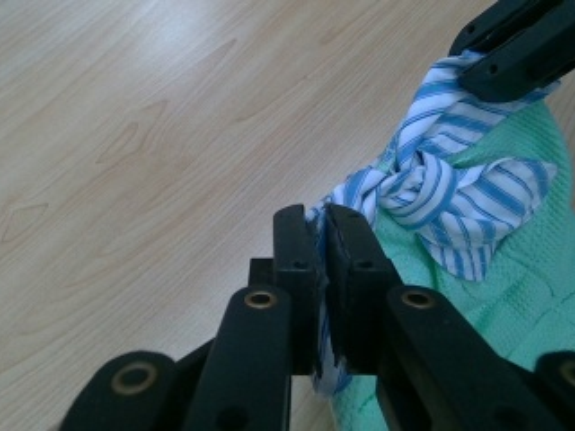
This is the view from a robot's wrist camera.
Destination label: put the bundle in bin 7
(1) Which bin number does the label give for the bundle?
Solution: The label says the bundle goes in bin 7.
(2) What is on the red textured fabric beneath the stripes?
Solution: The textured fabric is green, not red.
(3) closer one? the blue-and-white striped cloth at (442, 193) / the point at (207, 153)
Solution: The blue-and-white striped cloth at (442, 193) sits closer.
(4) Let me know the depth of the point at (171, 261).
Solution: It's 212 millimeters away.
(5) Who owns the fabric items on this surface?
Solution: The photo doesn't show who owns them, so I can't tell.
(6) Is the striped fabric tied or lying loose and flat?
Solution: The striped fabric is tied in a knot.
